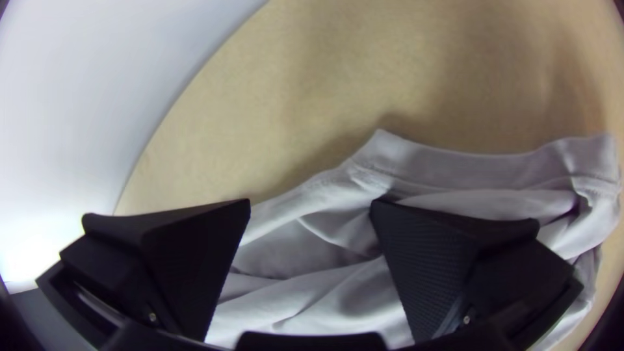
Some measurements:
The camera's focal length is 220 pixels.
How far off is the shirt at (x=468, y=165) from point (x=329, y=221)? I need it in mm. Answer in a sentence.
The straight-line distance between point (x=329, y=221) and the shirt at (x=468, y=165) is 79 millimetres.
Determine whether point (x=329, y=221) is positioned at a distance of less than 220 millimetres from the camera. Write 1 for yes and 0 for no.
1
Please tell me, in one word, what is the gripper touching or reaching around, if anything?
Fabric
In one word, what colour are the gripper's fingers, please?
Black
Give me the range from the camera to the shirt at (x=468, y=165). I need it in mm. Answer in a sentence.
In camera coordinates, the shirt at (x=468, y=165) has a depth of 92 millimetres.
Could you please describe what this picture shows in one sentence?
A black two-fingered gripper is positioned over a crumpled light grey piece of fabric, which looks like a shirt, lying on a tan surface with a white area at the left.
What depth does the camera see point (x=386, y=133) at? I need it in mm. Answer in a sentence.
The depth of point (x=386, y=133) is 110 millimetres.
